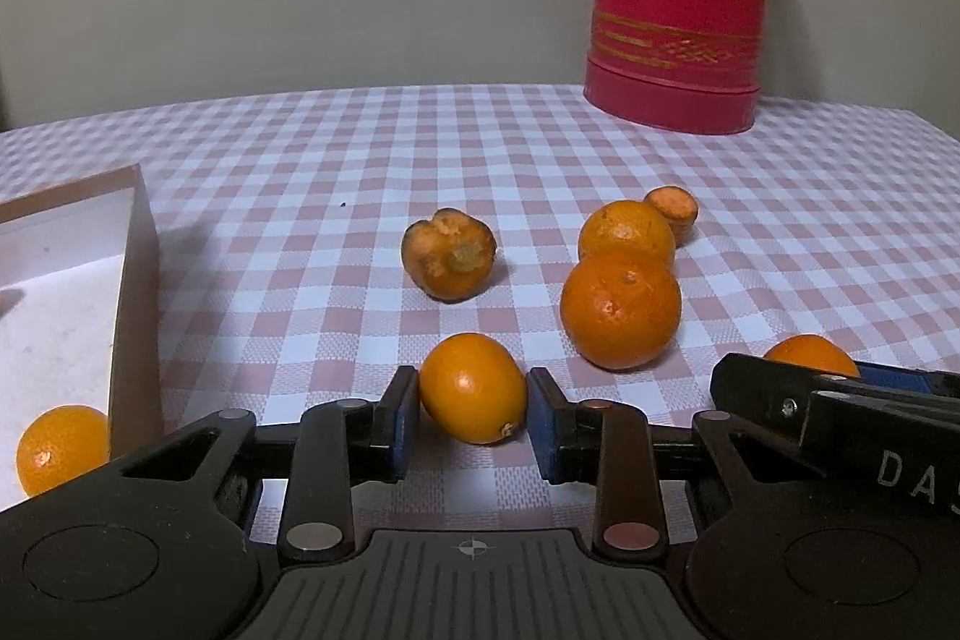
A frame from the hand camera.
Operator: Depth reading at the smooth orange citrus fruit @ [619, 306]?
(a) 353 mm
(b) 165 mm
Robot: b
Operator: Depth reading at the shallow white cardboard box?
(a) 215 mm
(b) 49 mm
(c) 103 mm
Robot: a
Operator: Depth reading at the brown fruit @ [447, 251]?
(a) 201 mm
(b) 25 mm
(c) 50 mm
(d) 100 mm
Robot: a
